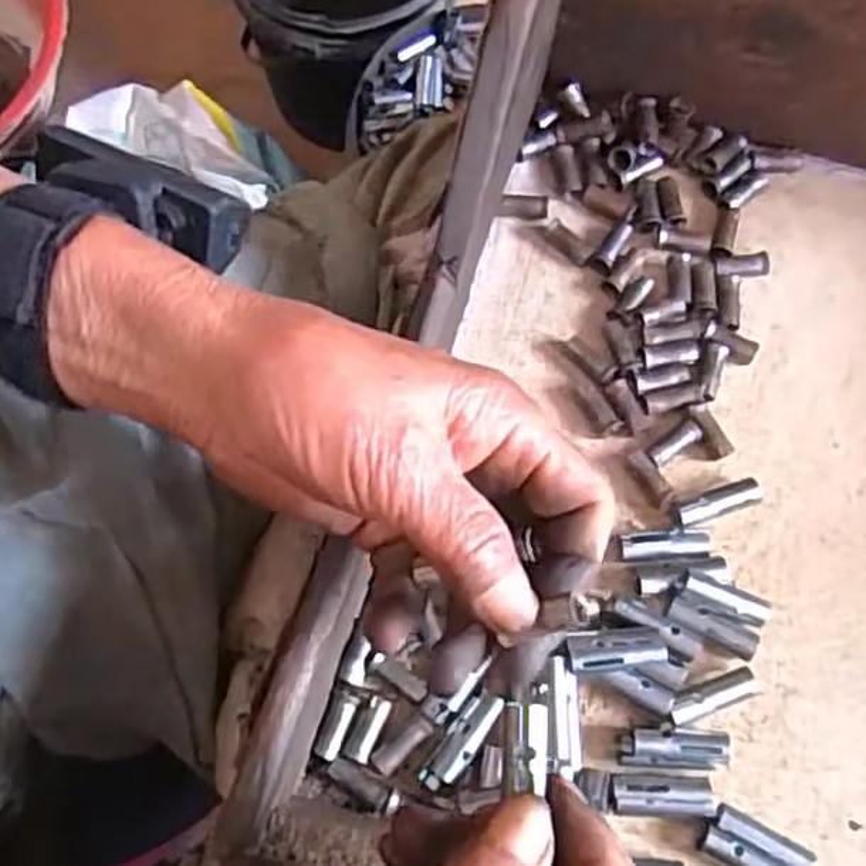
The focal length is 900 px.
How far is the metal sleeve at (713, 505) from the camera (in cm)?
38.0
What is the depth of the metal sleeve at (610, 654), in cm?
34.7
